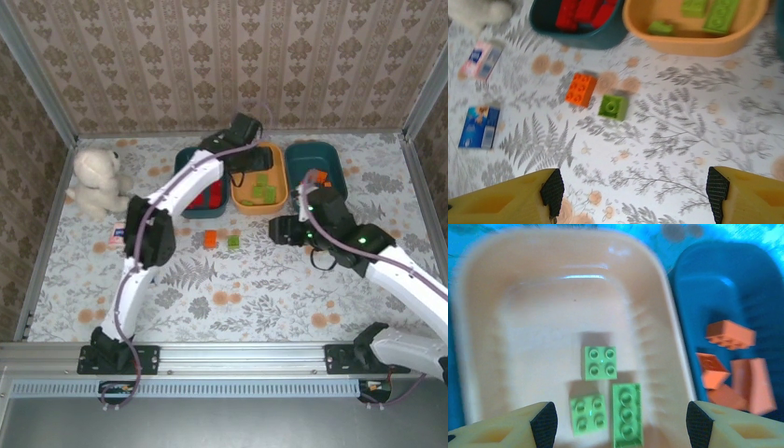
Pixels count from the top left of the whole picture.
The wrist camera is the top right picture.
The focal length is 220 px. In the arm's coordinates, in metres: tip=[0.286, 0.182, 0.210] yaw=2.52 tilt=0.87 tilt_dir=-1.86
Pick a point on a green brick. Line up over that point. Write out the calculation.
Green brick: pixel (613, 106)
Going straight down, the gripper lands at: (693, 177)
Error right in the picture ≈ -0.097 m
Error up in the picture ≈ 0.094 m
Picture right, in the arm's axes = (cos(yaw), sin(yaw)) = (cos(2.52), sin(2.52)) = (-0.813, 0.582)
Picture up, in the arm's axes = (-sin(yaw), cos(yaw)) = (-0.582, -0.813)
Move = error right * picture right + error up * picture up = -0.097 * (-0.813, 0.582) + 0.094 * (-0.582, -0.813) = (0.024, -0.133) m
New position = tip + move = (0.286, 0.182) + (0.024, -0.133) = (0.310, 0.049) m
Distance to move = sqrt(0.024^2 + (-0.133)^2) = 0.135 m
Lined up already (within 0.02 m)? 0.135 >= 0.02, so no
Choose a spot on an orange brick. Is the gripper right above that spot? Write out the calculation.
Orange brick: pixel (580, 89)
Going straight down, the gripper lands at: (693, 177)
Error right in the picture ≈ -0.148 m
Error up in the picture ≈ 0.126 m
Picture right, in the arm's axes = (cos(yaw), sin(yaw)) = (cos(2.52), sin(2.52)) = (-0.813, 0.582)
Picture up, in the arm's axes = (-sin(yaw), cos(yaw)) = (-0.582, -0.813)
Move = error right * picture right + error up * picture up = -0.148 * (-0.813, 0.582) + 0.126 * (-0.582, -0.813) = (0.047, -0.189) m
New position = tip + move = (0.286, 0.182) + (0.047, -0.189) = (0.333, -0.007) m
Distance to move = sqrt(0.047^2 + (-0.189)^2) = 0.195 m
Lined up (within 0.02 m)? 0.195 >= 0.02, so no
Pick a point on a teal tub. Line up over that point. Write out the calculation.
Teal tub: pixel (602, 40)
Going straight down, the gripper lands at: (693, 177)
Error right in the picture ≈ -0.104 m
Error up in the picture ≈ 0.188 m
Picture right, in the arm's axes = (cos(yaw), sin(yaw)) = (cos(2.52), sin(2.52)) = (-0.813, 0.582)
Picture up, in the arm's axes = (-sin(yaw), cos(yaw)) = (-0.582, -0.813)
Move = error right * picture right + error up * picture up = -0.104 * (-0.813, 0.582) + 0.188 * (-0.582, -0.813) = (-0.025, -0.213) m
New position = tip + move = (0.286, 0.182) + (-0.025, -0.213) = (0.261, -0.031) m
Distance to move = sqrt((-0.025)^2 + (-0.213)^2) = 0.214 m
Lined up already (within 0.02 m)? 0.214 >= 0.02, so no
